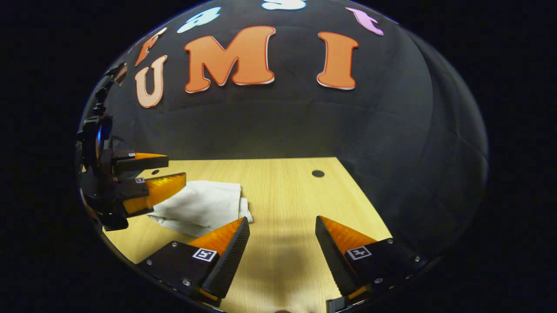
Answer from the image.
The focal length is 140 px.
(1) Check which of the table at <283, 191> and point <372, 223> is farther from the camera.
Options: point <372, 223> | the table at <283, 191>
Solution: the table at <283, 191>
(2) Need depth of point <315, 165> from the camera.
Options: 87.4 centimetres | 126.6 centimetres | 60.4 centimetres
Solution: 60.4 centimetres
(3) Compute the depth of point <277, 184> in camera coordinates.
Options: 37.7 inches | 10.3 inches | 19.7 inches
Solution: 19.7 inches
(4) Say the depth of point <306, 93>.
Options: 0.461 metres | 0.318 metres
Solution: 0.461 metres
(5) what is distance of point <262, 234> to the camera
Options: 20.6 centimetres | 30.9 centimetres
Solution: 30.9 centimetres
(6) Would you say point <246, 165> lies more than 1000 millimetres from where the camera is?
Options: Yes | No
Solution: No
